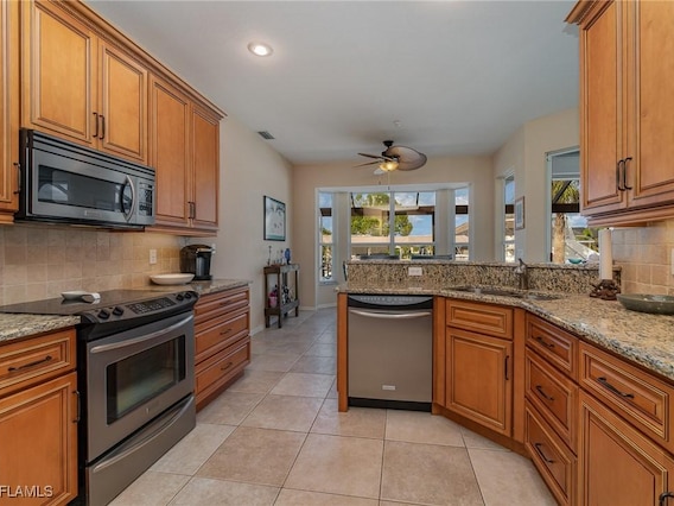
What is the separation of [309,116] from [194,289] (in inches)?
96.8

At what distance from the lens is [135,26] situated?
2.28 meters

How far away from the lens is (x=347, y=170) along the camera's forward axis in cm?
583

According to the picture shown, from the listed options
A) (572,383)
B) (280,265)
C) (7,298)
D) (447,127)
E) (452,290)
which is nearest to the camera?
(572,383)

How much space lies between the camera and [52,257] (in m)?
1.97

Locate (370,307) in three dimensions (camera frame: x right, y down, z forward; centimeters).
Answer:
(25, 39, 232)

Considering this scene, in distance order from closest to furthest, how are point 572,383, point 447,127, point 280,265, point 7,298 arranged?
1. point 572,383
2. point 7,298
3. point 447,127
4. point 280,265

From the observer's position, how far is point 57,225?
173 cm

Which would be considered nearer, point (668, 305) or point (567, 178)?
point (668, 305)

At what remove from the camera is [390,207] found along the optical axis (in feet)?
21.3

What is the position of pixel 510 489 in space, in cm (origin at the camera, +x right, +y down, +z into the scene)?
(87, 118, 157)

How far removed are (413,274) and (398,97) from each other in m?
1.86

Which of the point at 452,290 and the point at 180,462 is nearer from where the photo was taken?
the point at 180,462

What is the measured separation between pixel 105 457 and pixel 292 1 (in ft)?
8.78

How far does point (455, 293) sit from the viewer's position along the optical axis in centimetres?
211

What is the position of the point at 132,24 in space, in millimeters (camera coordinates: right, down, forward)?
(-1378, -1546, 2255)

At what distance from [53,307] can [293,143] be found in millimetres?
3790

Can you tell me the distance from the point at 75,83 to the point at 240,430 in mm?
2228

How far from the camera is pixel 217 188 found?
122 inches

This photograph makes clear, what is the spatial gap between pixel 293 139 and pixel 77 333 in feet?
12.4

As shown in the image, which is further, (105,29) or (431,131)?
(431,131)

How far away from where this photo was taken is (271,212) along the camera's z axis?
16.7 ft

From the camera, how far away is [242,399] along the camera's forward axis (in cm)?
260
